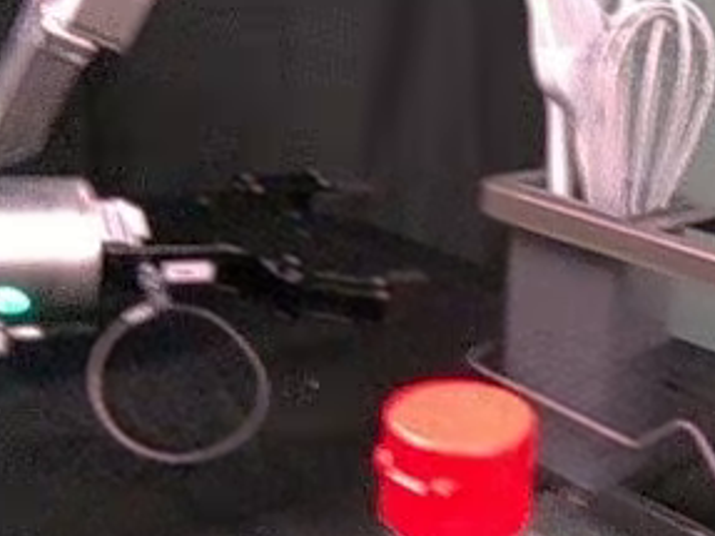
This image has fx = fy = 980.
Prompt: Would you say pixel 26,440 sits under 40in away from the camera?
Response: yep

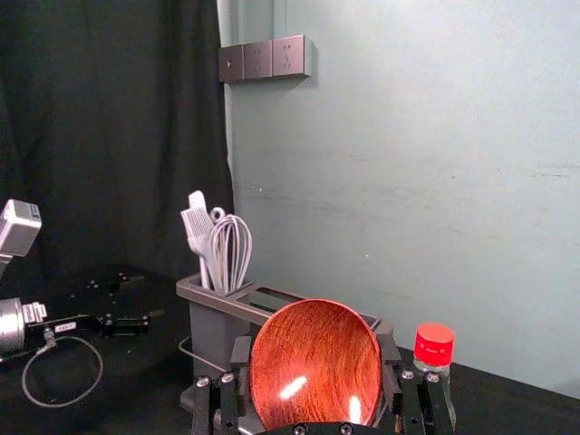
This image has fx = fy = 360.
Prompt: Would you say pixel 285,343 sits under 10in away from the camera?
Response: yep

